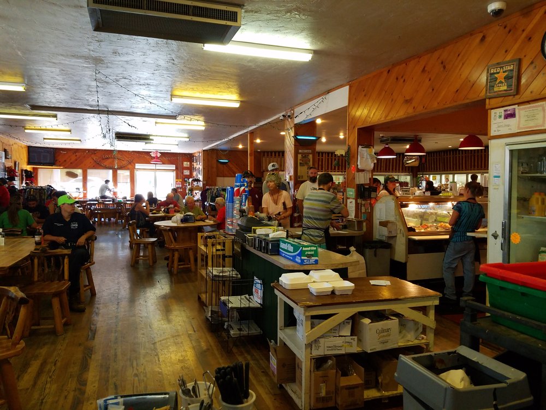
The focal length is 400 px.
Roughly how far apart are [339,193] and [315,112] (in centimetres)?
233

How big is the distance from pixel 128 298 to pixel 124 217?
32.5 ft

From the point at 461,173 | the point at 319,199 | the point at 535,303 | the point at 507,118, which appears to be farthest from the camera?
the point at 461,173

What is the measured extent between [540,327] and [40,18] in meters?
4.91

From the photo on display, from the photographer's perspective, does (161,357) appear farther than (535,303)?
Yes

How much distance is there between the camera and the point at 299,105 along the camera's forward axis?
27.1 ft

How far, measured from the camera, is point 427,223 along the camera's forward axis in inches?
261

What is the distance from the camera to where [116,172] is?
1986 centimetres

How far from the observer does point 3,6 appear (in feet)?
12.4

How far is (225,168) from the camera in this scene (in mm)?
17797

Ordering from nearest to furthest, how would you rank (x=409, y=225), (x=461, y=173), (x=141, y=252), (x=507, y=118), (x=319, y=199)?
(x=507, y=118), (x=319, y=199), (x=409, y=225), (x=141, y=252), (x=461, y=173)

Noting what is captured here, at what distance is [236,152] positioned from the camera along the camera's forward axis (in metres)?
17.8

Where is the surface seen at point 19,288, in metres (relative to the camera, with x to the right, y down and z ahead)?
(-2.75, 0.90, 4.31)

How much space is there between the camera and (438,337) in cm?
434

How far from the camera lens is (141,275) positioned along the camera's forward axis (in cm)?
723

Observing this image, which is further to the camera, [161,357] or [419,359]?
[161,357]

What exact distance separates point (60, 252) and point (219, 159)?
42.6 ft

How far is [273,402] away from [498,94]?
3498 mm

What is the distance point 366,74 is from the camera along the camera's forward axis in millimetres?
5973

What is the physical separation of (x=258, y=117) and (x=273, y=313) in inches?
268

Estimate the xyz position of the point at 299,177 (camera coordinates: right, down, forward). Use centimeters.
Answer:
(55, -57, 831)

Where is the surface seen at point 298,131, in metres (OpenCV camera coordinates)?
(0.54, -1.56, 8.41)
